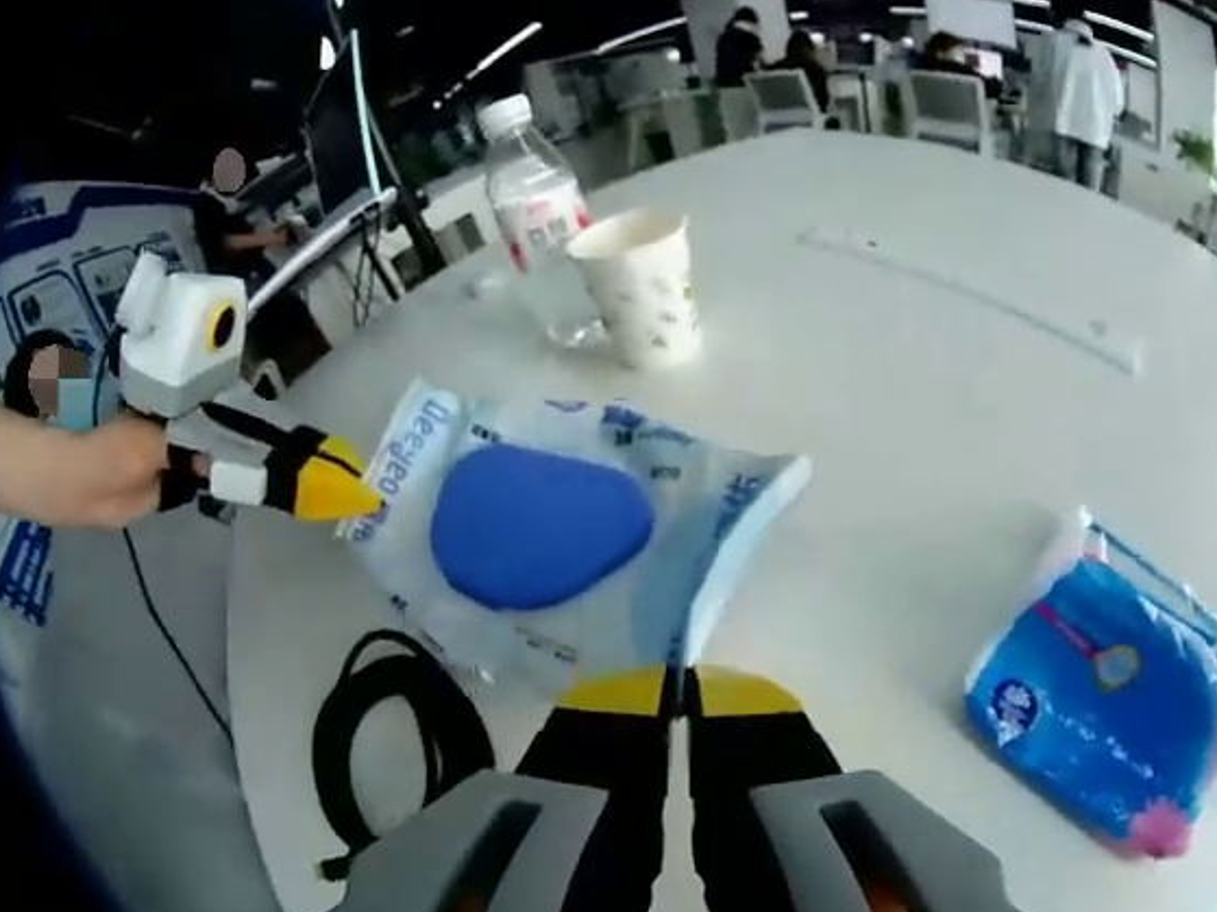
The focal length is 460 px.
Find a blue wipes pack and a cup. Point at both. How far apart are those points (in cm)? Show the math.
Blue wipes pack: at (564, 540), depth ≈ 17.6 cm
Cup: at (632, 257), depth ≈ 21.0 cm
Offset across the image ≈ 13.3 cm
Depth offset = 21.0 - 17.6 = 3.4 cm
Distance = √(offset across the image² + depth offset²) = √(13.3² + 3.4²) = 13.7 cm
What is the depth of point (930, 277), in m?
0.29
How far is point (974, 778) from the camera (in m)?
0.10
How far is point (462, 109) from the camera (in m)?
3.09
